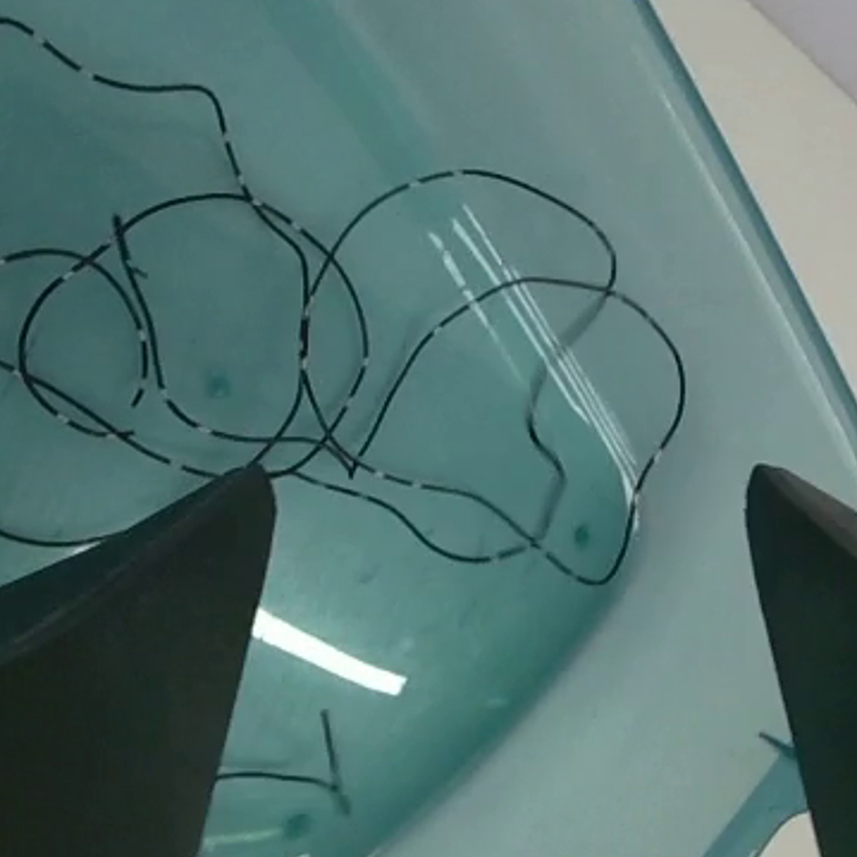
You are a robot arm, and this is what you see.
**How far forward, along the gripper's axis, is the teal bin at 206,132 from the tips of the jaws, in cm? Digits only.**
13.4

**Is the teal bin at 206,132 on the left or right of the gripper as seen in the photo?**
left

